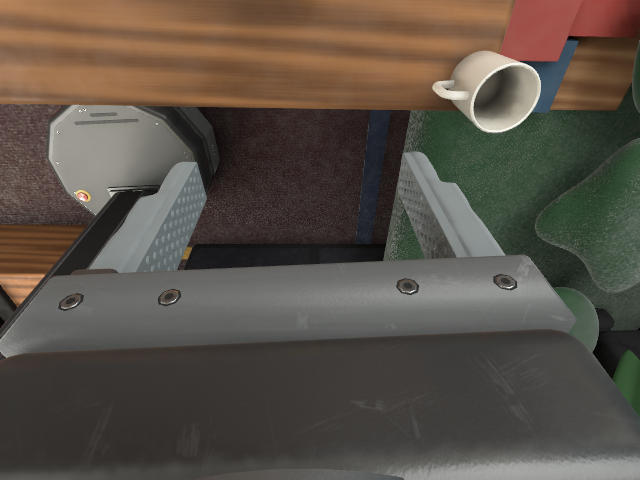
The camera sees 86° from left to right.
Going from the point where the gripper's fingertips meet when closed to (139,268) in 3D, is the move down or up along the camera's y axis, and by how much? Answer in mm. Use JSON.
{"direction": "down", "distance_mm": 38}

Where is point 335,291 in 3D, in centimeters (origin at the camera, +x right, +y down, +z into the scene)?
(0.3, 1.1, 7.2)

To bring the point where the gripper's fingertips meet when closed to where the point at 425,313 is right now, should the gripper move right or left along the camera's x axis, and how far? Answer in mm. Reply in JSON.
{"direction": "right", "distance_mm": 29}

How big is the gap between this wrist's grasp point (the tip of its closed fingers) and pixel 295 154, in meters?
1.291

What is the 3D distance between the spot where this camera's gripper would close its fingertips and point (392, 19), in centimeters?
43.8

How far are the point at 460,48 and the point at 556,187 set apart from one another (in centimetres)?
75.1

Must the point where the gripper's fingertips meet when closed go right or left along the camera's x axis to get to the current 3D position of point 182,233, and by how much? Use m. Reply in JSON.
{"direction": "left", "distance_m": 0.044}

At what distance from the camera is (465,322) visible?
6.5 centimetres

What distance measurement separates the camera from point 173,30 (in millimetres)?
480

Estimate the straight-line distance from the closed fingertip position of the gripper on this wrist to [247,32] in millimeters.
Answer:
427

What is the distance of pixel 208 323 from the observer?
67 mm

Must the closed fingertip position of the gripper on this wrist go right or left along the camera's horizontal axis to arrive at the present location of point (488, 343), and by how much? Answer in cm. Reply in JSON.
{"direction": "right", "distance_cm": 3.9}

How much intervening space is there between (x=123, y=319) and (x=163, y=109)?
3.889ft

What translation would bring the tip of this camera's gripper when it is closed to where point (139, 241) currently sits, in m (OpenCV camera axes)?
(-0.048, 0.030, -0.053)

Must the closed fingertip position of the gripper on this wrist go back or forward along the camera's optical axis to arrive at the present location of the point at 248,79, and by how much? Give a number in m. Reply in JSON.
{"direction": "forward", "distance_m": 0.361}

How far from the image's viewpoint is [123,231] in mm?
113

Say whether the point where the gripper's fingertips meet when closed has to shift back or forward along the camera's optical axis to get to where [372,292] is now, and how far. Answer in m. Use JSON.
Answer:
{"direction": "back", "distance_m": 0.089}

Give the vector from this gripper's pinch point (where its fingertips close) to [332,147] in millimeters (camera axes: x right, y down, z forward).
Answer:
(60, -346, 1233)

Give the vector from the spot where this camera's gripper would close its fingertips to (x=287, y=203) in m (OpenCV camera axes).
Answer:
(-0.138, -0.135, 1.390)

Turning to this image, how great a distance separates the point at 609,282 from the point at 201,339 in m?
1.308
